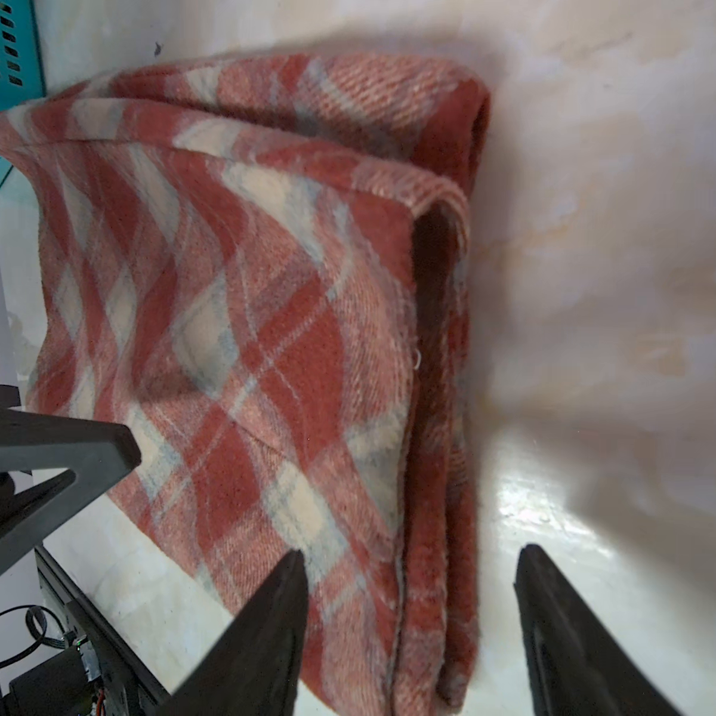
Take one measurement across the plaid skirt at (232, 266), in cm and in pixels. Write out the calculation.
True size: about 20.6 cm
Opposite edges: (224, 607), (237, 56)
Apparent size = sqrt((237 - 224)^2 + (607 - 56)^2) = 551 px
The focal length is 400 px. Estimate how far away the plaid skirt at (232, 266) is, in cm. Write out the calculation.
Distance from the camera = focal length * true size / apparent size = 400 * 20.6 / 551 = 15.0 cm
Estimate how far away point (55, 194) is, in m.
0.290
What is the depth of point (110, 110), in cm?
19.0
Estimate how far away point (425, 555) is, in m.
0.112
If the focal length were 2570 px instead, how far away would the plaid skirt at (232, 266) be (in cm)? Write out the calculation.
Distance from the camera = focal length * true size / apparent size = 2570 * 20.6 / 551 = 96.1 cm
